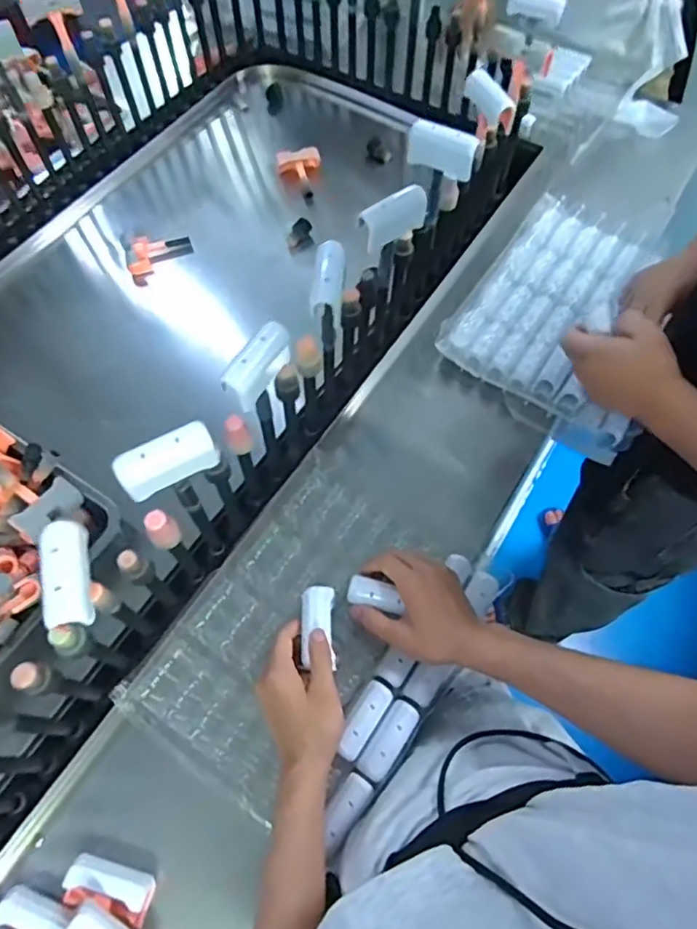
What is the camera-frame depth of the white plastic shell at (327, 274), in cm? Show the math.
Edge pixels: (329, 240), (319, 314)
Actual size across the view ≈ 7.0 cm
Size in the image = sqrt((329 - 319)^2 + (314 - 240)^2) = 75 px
Focal length ≈ 580 px
Depth = focal length * actual size / size in the image = 580 * 7.0 / 75 = 54.1 cm
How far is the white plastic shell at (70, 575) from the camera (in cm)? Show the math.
Edge pixels: (60, 519), (69, 624)
Actual size across the view ≈ 7.6 cm
Size in the image = sqrt((69 - 60)^2 + (624 - 519)^2) = 105 px
Depth = focal length * actual size / size in the image = 580 * 7.6 / 105 = 42.0 cm
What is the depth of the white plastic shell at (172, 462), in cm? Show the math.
Edge pixels: (119, 484), (212, 439)
Actual size across the view ≈ 8.3 cm
Size in the image = sqrt((212 - 119)^2 + (484 - 439)^2) = 103 px
Depth = focal length * actual size / size in the image = 580 * 8.3 / 103 = 46.7 cm
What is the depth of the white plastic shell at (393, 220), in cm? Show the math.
Edge pixels: (367, 235), (427, 198)
Actual size across the view ≈ 7.2 cm
Size in the image = sqrt((427 - 367)^2 + (235 - 198)^2) = 70 px
Depth = focal length * actual size / size in the image = 580 * 7.2 / 70 = 59.7 cm
